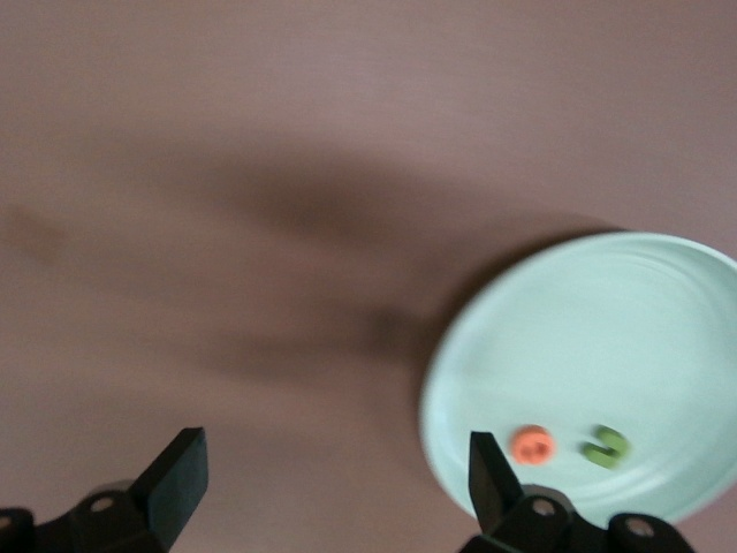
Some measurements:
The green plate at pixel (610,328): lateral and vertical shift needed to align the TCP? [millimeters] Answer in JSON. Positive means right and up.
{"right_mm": 148, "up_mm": 20}
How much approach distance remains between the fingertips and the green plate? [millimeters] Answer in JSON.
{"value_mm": 90}
